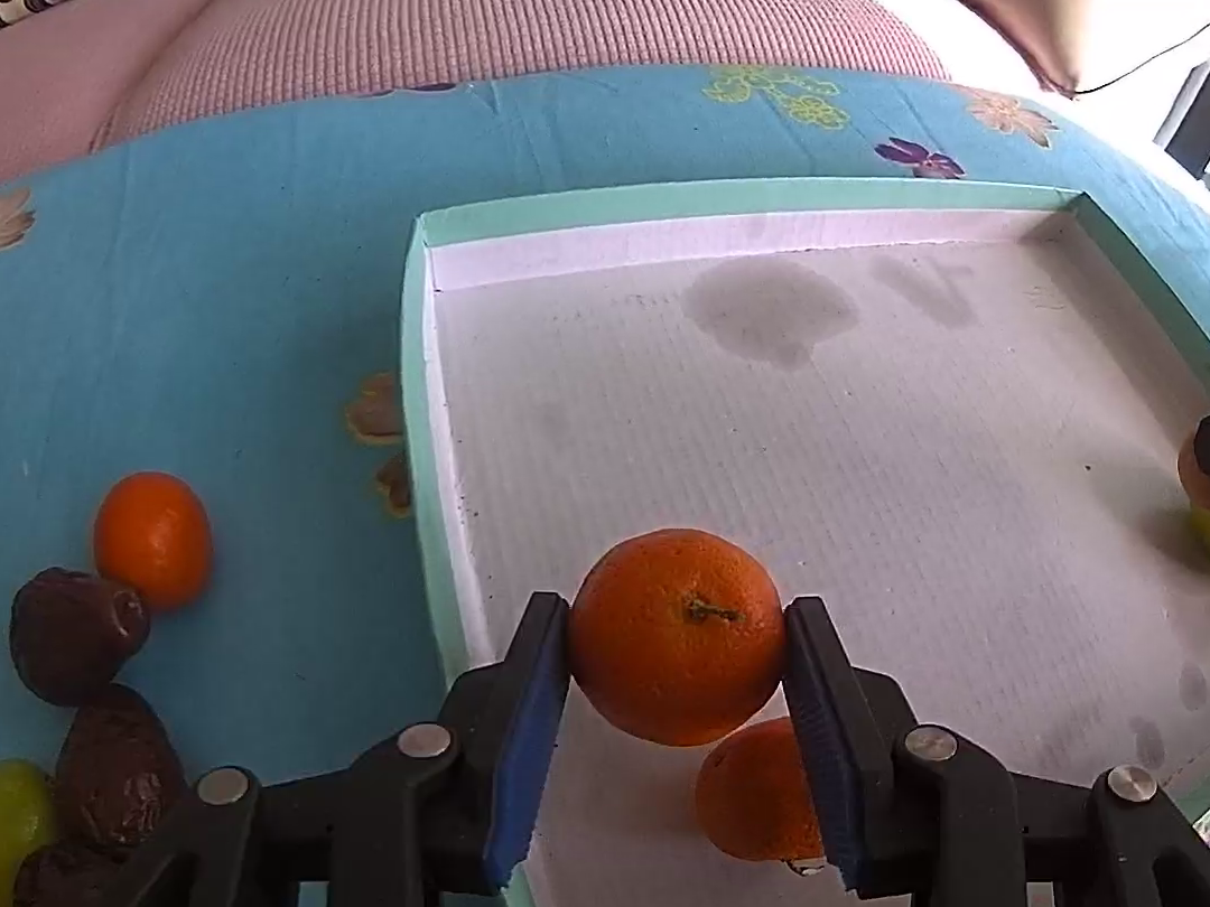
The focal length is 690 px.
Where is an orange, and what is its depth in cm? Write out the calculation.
Location: (678, 614)
Edge pixels: (568, 637), (783, 637)
Apparent size = 783 − 568 = 215 px
Real size ≈ 3.5 cm
Depth = focal length × real size / apparent size = 690 × 3.5 / 215 = 11.2 cm
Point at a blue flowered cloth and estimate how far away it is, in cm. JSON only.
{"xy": [180, 301], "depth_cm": 20.1}
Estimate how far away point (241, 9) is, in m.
0.37
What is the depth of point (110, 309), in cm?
19.4
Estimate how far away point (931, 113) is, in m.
0.35
